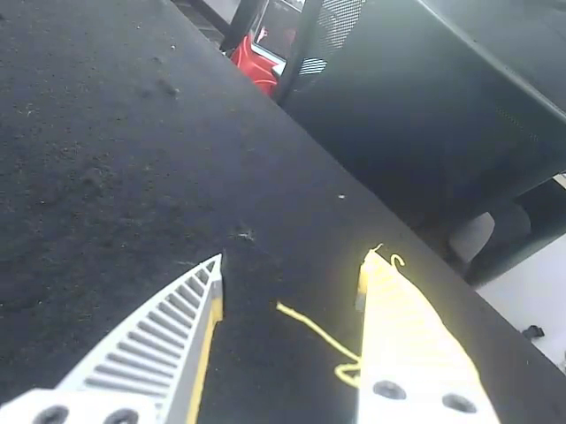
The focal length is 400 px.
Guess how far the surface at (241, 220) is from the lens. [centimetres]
That's 32.2 cm.
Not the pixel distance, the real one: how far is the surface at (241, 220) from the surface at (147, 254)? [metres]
Roughly 0.088 m.
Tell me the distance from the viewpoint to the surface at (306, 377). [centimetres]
Approximately 25.7 cm.
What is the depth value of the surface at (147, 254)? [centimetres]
Close to 25.7 cm.
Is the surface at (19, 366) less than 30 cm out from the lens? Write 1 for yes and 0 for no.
1
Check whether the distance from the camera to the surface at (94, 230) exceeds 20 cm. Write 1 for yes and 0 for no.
1
